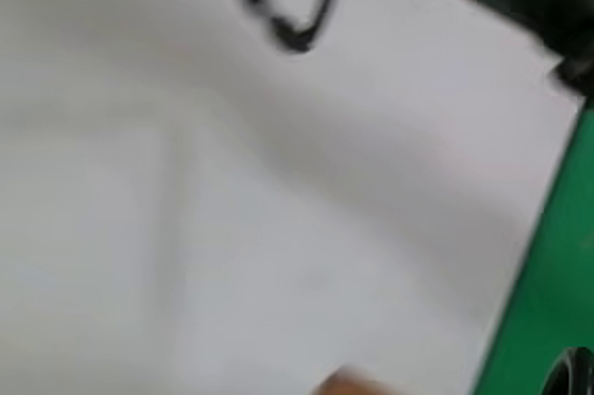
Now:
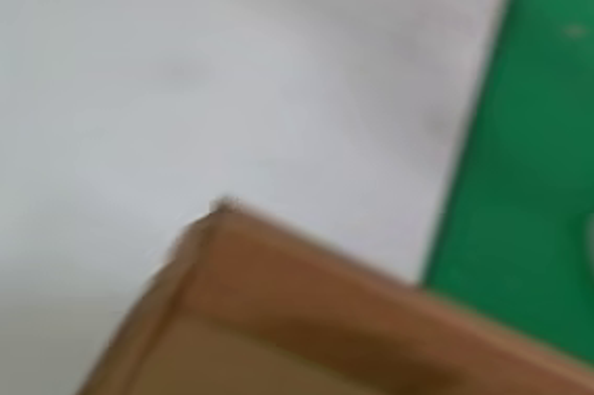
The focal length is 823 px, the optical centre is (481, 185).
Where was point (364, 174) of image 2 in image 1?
[428, 350]
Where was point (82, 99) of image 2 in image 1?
[259, 300]
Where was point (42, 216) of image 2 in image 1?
[236, 372]
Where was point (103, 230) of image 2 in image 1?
[268, 382]
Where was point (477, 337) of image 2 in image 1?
out of view
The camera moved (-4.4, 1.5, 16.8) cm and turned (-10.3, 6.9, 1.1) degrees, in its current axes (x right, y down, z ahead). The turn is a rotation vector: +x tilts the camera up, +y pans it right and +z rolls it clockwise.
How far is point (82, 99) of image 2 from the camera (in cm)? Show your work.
Match in image 1: (259, 300)
Lens distortion: small
Without the rotation = (259, 300) rotated by (10.3, -6.9, -1.1) degrees = (152, 158)
Parallax in x = 152 - 82 = 70 px
Pixels from centre = 152 - 481 = -329 px
Depth = (focal length * move right - pixels from centre * move ahead) / parallax = (823 * (-4.4) - (-329) * 16.8) / 70 = (-3621.2 - (-5527.2)) / 70 = 1906 / 70 = 27.2 cm
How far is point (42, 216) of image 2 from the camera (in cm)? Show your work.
Match in image 1: (236, 372)
Lens distortion: small
Without the rotation = (236, 372) rotated by (10.3, -6.9, -1.1) degrees = (133, 231)
Parallax in x = 133 - 42 = 91 px
Pixels from centre = 133 - 481 = -348 px
Depth = (focal length * move right - pixels from centre * move ahead) / parallax = (823 * (-4.4) - (-348) * 16.8) / 91 = (-3621.2 - (-5846.4)) / 91 = 2225.2 / 91 = 24.5 cm
